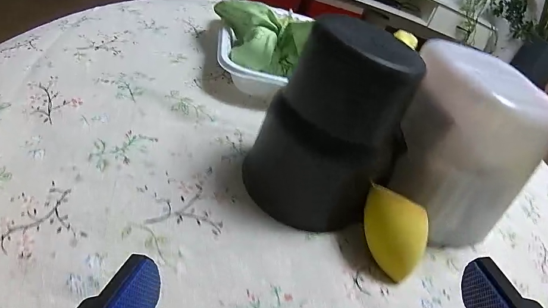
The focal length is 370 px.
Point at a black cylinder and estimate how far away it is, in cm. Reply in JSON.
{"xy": [333, 123], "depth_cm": 18.9}
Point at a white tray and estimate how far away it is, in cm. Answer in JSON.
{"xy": [247, 76], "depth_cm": 28.7}
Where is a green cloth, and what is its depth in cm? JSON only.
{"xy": [265, 34], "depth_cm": 32.1}
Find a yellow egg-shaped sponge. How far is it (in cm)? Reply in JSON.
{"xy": [395, 233], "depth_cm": 20.2}
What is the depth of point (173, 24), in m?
0.381
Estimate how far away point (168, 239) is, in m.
0.183
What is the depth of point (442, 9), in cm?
204.3
